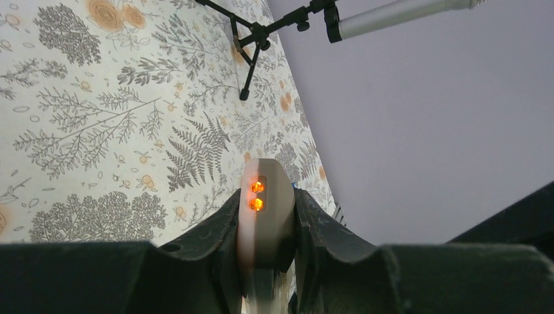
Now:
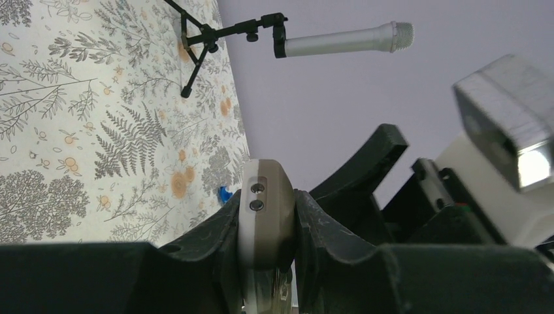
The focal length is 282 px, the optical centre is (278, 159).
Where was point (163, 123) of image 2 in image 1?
[226, 129]
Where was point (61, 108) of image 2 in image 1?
[133, 131]
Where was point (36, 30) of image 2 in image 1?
[105, 64]
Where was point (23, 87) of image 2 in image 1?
[101, 118]
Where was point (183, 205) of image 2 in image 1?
hidden
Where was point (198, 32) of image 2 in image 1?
[249, 32]
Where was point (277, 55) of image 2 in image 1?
[332, 40]
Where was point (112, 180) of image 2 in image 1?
[185, 191]
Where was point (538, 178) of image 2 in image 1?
moved
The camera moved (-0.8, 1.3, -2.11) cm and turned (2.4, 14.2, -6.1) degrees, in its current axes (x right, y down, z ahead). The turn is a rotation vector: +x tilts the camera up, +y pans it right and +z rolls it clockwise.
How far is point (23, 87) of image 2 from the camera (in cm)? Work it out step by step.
Match in image 1: (101, 118)
Lens distortion: small
Without the rotation = (101, 118) rotated by (-2.4, -14.2, 6.1) degrees = (-8, 96)
Disparity in x = -8 − 23 = -31 px
Pixels from centre = -8 − 278 = -286 px
Depth = (focal length × move right − pixels from centre × move ahead) / disparity = (282 × (-0.8) − (-286) × (-2.11)) / (-31) = (-225.6 − 603.46) / (-31) = -829.06 / (-31) = 26.7 cm
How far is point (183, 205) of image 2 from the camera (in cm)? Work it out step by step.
Match in image 1: hidden, so can't triangulate
Depth by eye ≈ 49.2 cm
